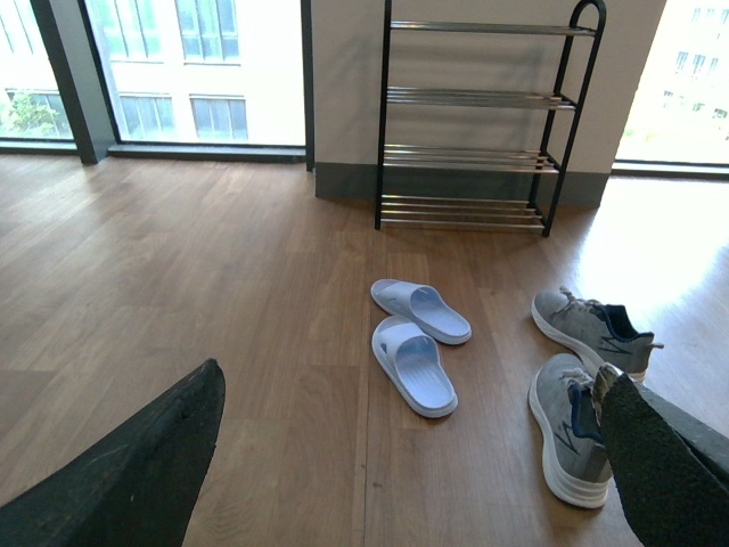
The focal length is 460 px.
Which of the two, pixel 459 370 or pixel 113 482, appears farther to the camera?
pixel 459 370

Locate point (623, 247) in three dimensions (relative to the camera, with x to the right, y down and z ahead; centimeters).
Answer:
(71.2, -8.8, 123.8)

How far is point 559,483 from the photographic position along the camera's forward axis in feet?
2.067

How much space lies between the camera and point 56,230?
4.185 ft

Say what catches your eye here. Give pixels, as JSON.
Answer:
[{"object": "black-framed shoe rack", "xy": [477, 101]}]

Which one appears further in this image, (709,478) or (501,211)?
(501,211)

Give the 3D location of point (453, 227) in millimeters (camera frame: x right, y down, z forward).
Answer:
(261, -152, 1321)

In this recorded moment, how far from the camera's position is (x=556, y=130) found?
1.371 metres

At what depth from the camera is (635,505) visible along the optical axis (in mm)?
86

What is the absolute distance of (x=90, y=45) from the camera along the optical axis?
167.8cm

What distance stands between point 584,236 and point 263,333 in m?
0.948

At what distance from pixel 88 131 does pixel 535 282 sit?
1699 millimetres

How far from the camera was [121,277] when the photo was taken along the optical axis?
1065 mm

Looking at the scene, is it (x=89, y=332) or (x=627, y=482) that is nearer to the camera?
(x=627, y=482)

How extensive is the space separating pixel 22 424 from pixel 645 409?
870 mm

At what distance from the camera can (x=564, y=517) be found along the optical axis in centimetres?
59.8

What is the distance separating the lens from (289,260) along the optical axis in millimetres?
1146
